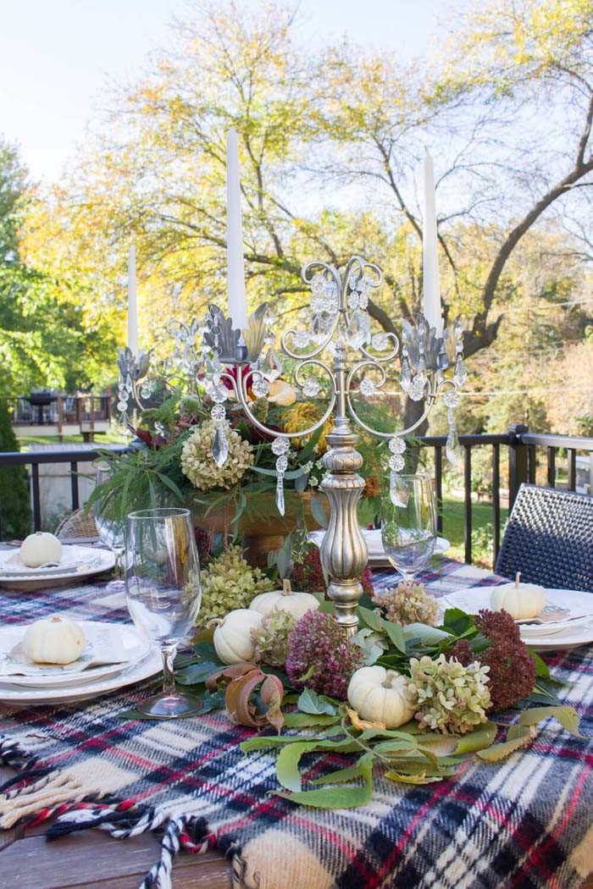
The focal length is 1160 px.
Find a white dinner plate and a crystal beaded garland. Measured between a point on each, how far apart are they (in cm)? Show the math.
White dinner plate: pixel (378, 546), depth ≈ 207.9 cm
Crystal beaded garland: pixel (280, 469), depth ≈ 133.9 cm
Gap in the image plane ≈ 22.6 cm
Depth gap = 207.9 - 133.9 = 74.0 cm
Total distance = √(gap in the image plane² + depth gap²) = √(22.6² + 74.0²) = 77.4 cm
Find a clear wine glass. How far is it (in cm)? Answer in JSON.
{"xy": [163, 593], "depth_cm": 125.5}
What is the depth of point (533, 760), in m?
1.15
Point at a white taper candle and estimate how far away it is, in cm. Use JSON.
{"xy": [234, 236], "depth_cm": 129.6}
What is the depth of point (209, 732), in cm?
122.7
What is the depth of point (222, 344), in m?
1.27
